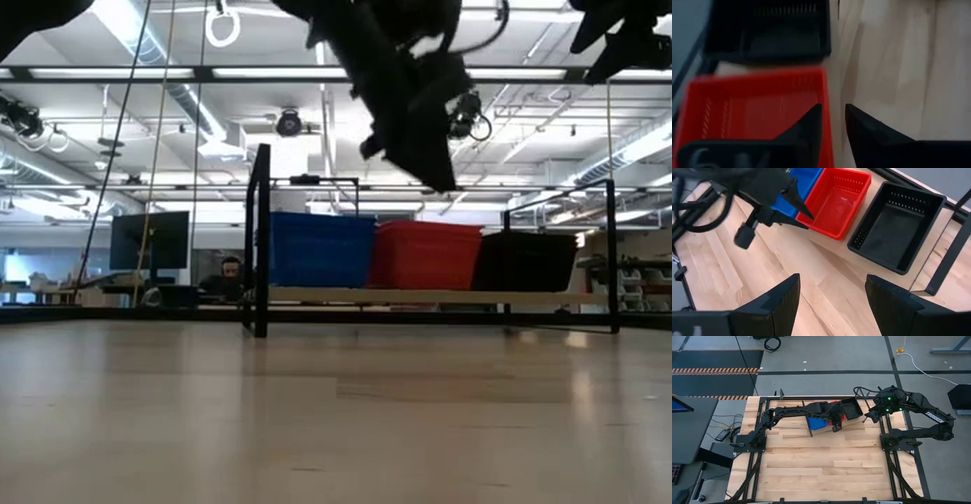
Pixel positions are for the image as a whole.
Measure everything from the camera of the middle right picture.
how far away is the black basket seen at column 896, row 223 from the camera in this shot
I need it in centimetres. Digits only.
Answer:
32.9
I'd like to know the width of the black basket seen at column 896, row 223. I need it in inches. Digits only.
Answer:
4.6
